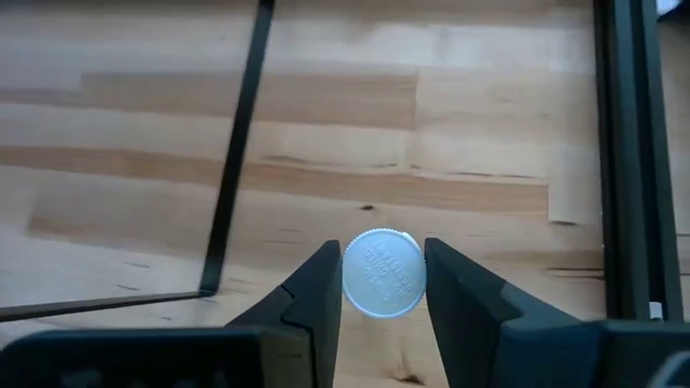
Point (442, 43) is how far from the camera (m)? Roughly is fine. Roughly 0.22 m.
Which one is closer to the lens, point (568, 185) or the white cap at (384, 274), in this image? The white cap at (384, 274) is the nearer one.
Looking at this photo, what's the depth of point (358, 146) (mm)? Roughly 208 mm.
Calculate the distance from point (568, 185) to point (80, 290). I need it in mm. Straight line: 286 mm.
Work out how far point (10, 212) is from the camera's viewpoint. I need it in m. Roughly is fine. Close to 0.22 m.
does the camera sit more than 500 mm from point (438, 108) no
